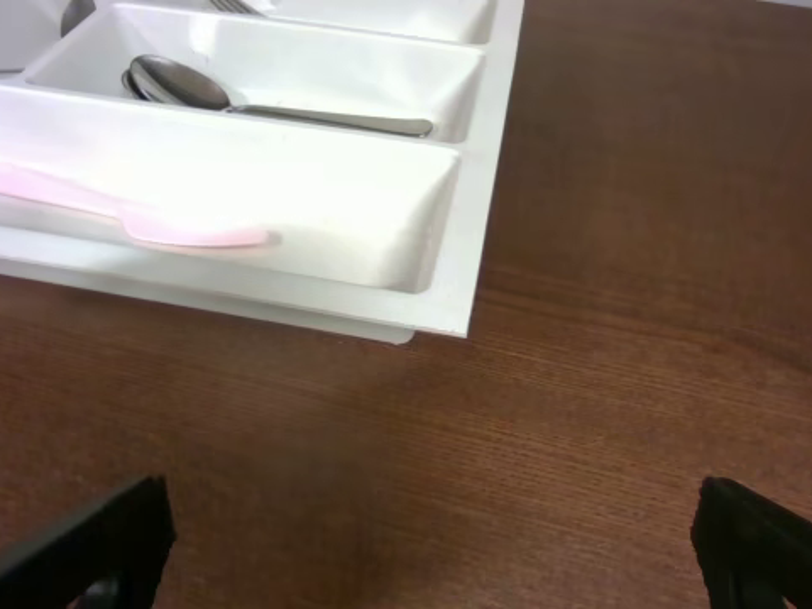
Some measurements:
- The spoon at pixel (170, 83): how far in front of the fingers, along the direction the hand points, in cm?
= 28.5
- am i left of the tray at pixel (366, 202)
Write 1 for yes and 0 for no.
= 0
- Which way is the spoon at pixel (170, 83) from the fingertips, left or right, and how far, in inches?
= left: 6.2
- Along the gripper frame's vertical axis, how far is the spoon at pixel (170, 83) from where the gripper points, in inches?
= up: 2.2
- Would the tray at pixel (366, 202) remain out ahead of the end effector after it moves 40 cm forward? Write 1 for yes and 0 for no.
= 0
